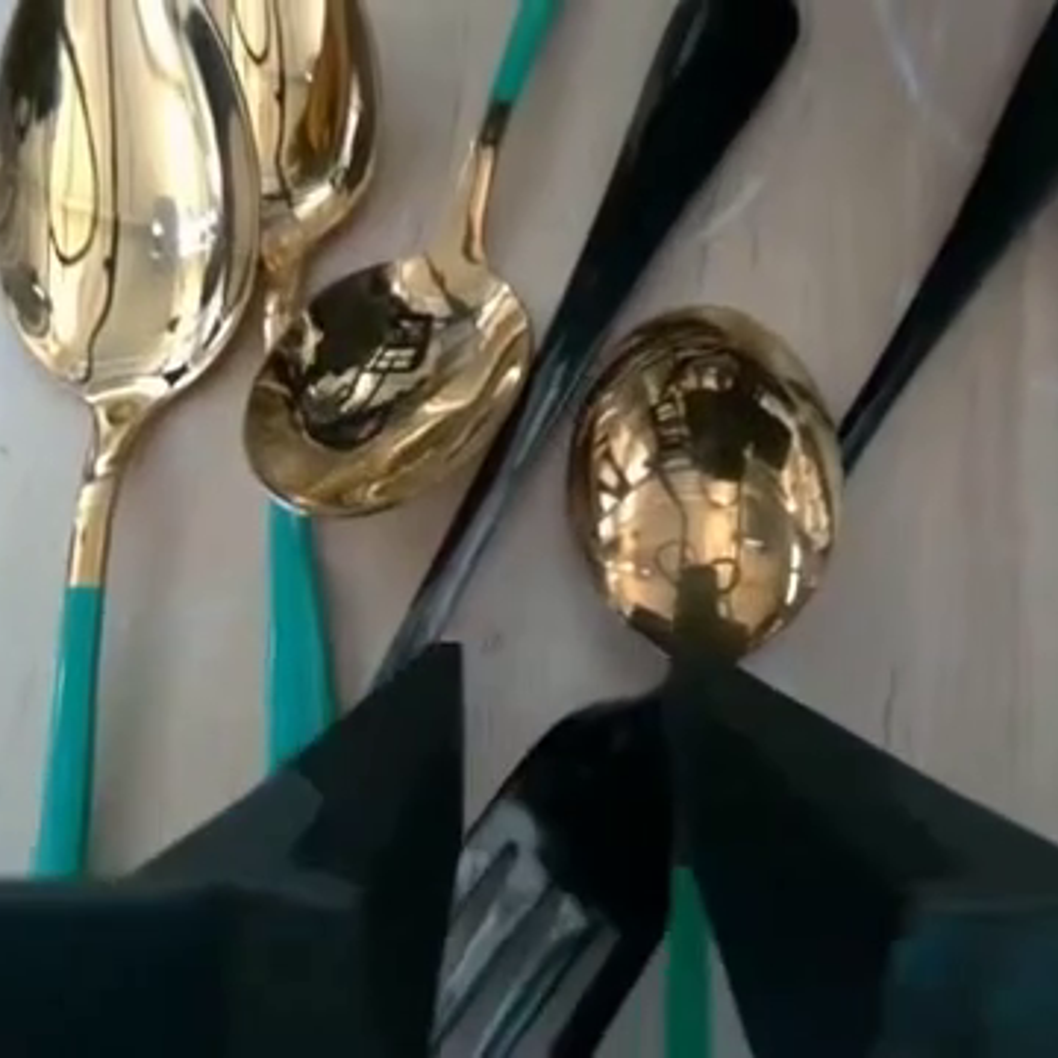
Q1. To pick up the gold spoon, how wide is it across? (Unit: cm)
A1. 3.5

Q2. Tell me the distance between the camera and the dark fork. (Unit: cm)
A2. 14.2

Q3. If you stretched a string from the gold spoon near (x=703, y=495) straight to the dark fork near (x=642, y=207), how long would it be? (Unit: cm)
A3. 5.4

